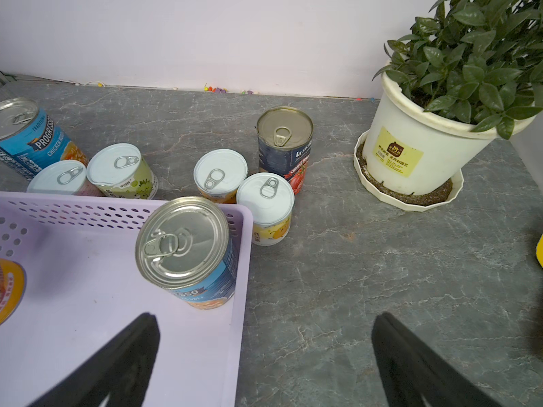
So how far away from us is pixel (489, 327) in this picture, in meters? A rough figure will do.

0.28

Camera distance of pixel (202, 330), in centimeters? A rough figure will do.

27

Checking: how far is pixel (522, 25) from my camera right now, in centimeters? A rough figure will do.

22

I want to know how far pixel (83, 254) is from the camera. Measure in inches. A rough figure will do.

12

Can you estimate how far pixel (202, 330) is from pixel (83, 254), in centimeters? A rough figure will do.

20

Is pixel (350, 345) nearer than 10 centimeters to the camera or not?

No

